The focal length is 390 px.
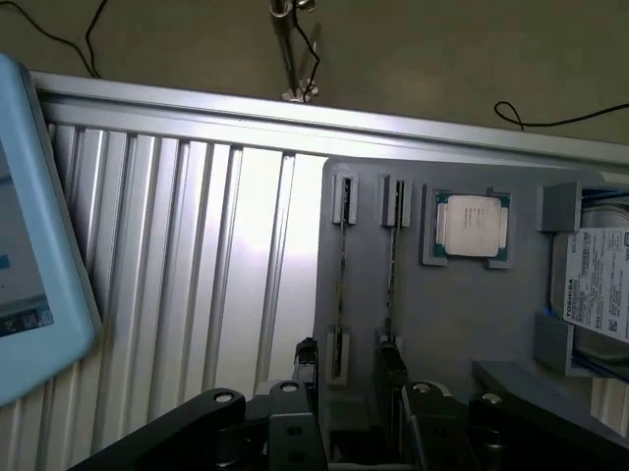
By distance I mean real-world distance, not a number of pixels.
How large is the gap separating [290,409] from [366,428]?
0.598ft

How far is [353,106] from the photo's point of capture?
1.124 meters

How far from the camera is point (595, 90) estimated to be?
112.3 cm

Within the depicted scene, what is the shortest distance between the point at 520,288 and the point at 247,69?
1.062 meters

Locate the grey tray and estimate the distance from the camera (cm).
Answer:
(462, 325), 28.0 cm

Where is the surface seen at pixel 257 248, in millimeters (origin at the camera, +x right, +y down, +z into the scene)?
(-42, 7, 289)

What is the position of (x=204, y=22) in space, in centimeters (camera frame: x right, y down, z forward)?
(-32.0, -64.2, 112.7)

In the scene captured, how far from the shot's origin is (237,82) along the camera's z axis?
1.127 metres

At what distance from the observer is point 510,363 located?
0.277m

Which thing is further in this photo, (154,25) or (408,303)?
(154,25)

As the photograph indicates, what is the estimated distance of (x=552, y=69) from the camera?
1125 mm

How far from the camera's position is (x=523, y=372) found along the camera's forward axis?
261 mm

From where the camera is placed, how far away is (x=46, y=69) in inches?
44.30

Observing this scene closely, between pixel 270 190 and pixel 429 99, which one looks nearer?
pixel 270 190

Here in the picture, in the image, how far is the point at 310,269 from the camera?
0.945ft

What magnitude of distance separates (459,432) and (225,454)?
5.4cm
